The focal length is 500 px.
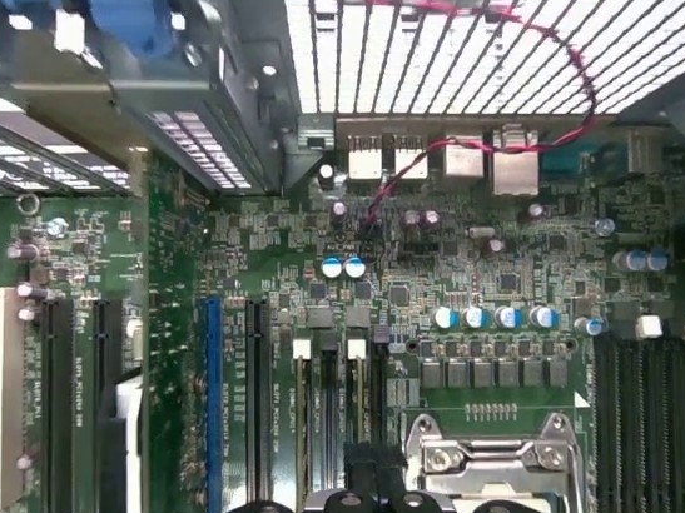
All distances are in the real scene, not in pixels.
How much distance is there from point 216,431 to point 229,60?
0.146m

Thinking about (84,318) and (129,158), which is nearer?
(129,158)

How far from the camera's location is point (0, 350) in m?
0.187

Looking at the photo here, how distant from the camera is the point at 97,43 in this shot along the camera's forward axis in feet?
0.319

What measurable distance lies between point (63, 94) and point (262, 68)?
0.052 meters

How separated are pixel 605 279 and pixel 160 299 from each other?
0.176 meters

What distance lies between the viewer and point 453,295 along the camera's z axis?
20.6cm

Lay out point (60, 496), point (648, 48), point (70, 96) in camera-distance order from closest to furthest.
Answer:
point (70, 96) < point (648, 48) < point (60, 496)

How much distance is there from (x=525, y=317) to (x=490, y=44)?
0.119m

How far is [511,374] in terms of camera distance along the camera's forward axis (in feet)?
0.648

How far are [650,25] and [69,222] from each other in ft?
0.688

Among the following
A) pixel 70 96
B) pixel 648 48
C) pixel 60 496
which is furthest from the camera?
pixel 60 496

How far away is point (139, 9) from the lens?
3.40 inches

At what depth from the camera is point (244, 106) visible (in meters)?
0.128

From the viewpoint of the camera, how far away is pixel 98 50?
0.320ft

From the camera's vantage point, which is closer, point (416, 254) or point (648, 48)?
point (648, 48)

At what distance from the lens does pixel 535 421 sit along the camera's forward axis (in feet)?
0.667

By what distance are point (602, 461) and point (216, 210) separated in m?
0.192

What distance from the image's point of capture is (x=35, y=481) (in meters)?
0.197

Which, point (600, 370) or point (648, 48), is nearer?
point (648, 48)

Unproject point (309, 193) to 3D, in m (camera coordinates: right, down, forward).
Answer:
(-0.014, -0.026, 0.209)

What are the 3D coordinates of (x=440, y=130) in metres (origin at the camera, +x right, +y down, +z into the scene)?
(0.036, -0.046, 0.183)

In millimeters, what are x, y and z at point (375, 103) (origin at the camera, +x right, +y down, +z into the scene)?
(11, -50, 164)
